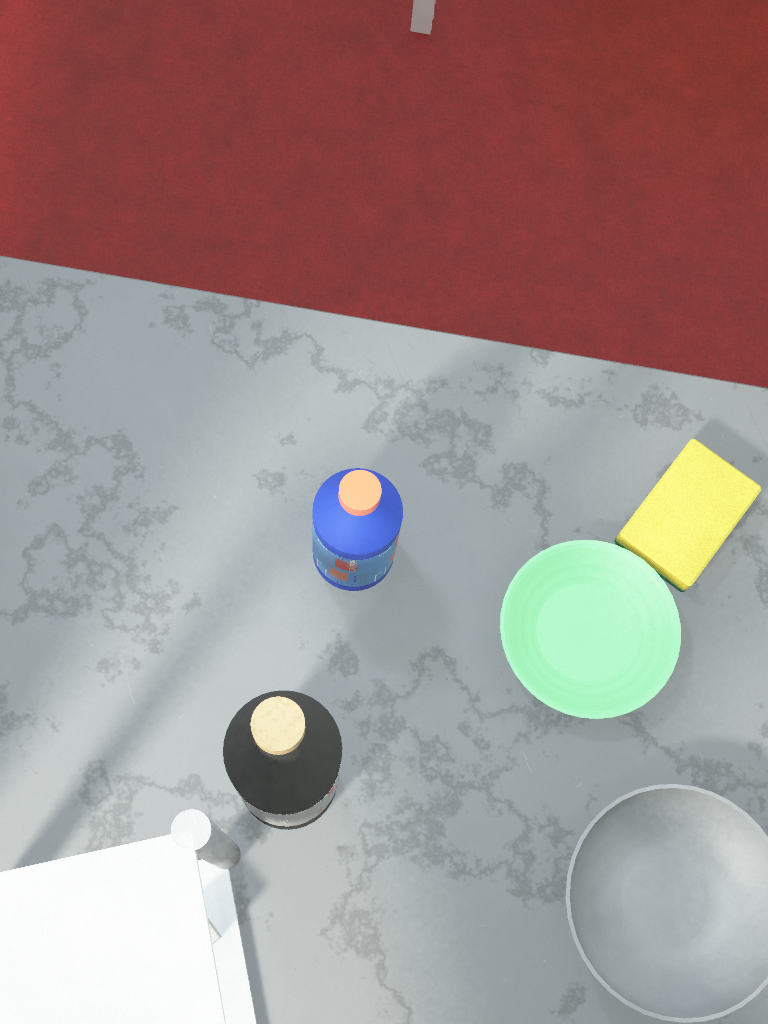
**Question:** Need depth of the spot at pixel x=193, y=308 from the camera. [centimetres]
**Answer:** Roughly 111.0 centimetres

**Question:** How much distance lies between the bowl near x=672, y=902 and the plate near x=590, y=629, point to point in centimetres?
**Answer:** Roughly 21.8 centimetres

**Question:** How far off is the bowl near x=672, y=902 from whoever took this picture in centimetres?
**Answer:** Roughly 97.7 centimetres

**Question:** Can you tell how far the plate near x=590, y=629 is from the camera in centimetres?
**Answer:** Roughly 103.8 centimetres

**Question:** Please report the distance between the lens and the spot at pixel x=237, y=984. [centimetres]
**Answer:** Roughly 93.8 centimetres

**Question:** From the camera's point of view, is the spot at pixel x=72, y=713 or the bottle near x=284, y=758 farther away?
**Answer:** The spot at pixel x=72, y=713

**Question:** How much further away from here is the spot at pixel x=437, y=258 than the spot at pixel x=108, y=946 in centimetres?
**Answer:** Roughly 146.2 centimetres

